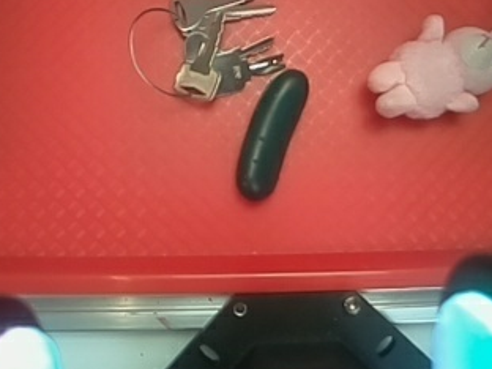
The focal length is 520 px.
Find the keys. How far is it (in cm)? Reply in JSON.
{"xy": [215, 48], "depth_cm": 28.5}
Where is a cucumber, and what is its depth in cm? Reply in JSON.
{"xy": [270, 133], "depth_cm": 27.3}
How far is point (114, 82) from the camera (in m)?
0.293
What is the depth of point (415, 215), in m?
0.289
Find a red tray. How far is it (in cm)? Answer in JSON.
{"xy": [248, 235], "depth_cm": 28.8}
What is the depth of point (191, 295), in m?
0.281
